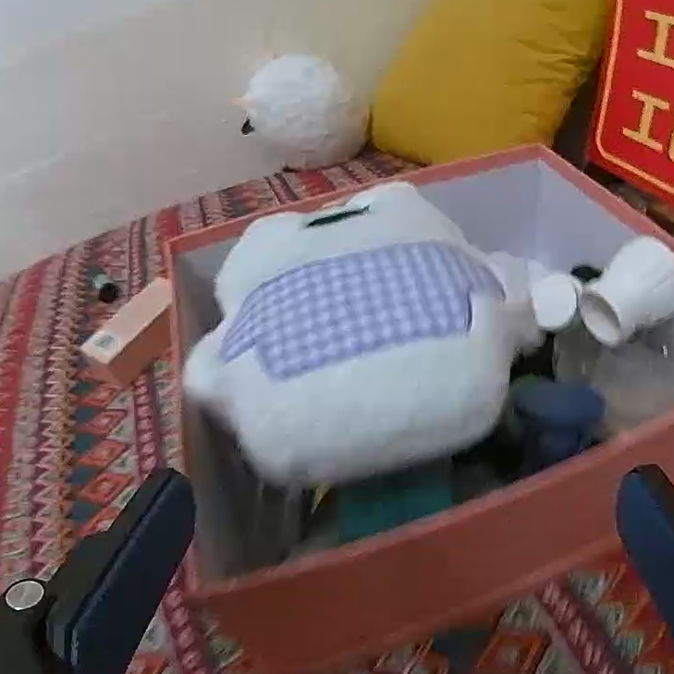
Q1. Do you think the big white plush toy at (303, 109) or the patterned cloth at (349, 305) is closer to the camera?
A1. The patterned cloth.

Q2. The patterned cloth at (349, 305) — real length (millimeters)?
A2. Approx. 125 mm.

